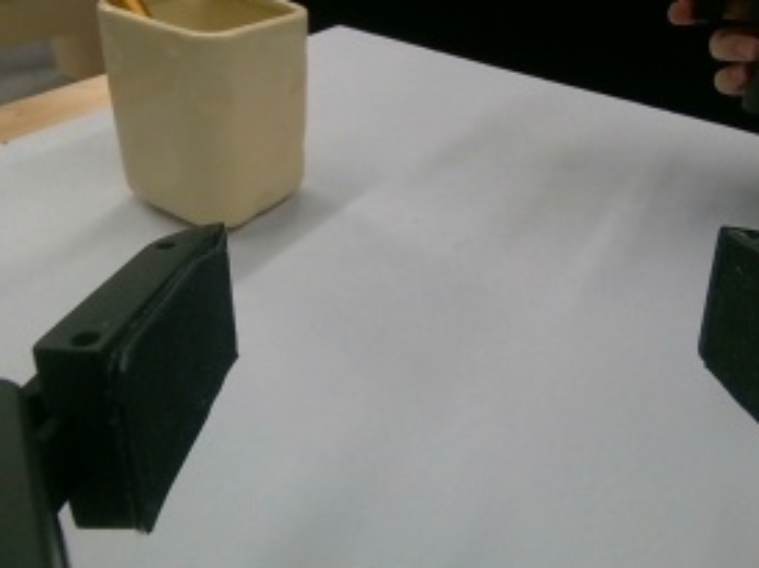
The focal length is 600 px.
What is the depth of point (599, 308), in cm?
31.8
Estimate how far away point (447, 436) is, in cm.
24.2
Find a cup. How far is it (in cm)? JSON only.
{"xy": [206, 59], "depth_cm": 27.3}
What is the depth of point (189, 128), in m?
0.29
